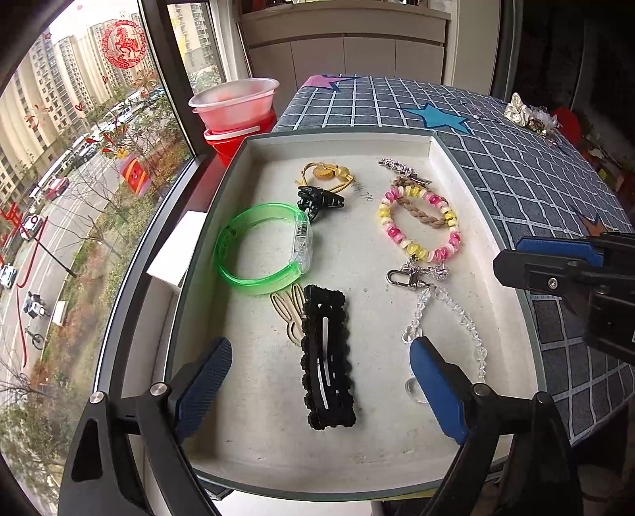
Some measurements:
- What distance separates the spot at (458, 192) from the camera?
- ~7.1 inches
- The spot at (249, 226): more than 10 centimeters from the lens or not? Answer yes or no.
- yes
